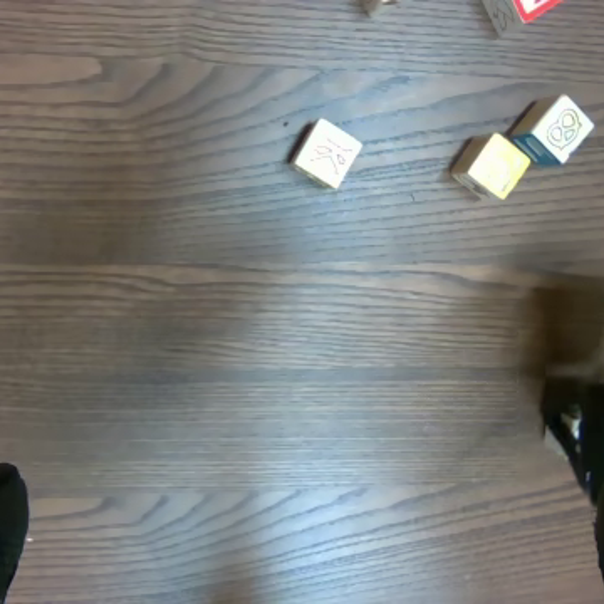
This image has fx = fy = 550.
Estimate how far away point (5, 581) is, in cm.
8.5
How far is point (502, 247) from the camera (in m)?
0.371
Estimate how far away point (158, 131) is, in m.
0.329
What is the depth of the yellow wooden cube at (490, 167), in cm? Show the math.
Physical size ≈ 3.4 cm
Opposite edges: (474, 190), (509, 141)
Apparent size = √((509 - 474)² + (190 - 141)²) = 60 px
Distance = focal length × physical size / apparent size = 550 × 3.4 / 60 = 31.2 cm
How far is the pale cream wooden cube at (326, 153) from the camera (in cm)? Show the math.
Physical size ≈ 3.2 cm
Opposite edges: (312, 178), (341, 129)
Apparent size = √((341 - 312)² + (178 - 129)²) = 57 px
Distance = focal length × physical size / apparent size = 550 × 3.2 / 57 = 30.9 cm
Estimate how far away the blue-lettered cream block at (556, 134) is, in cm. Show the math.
Physical size ≈ 3.8 cm
Opposite edges: (530, 108), (573, 151)
Apparent size = √((573 - 530)² + (151 - 108)²) = 61 px
Distance = focal length × physical size / apparent size = 550 × 3.8 / 61 = 34.3 cm
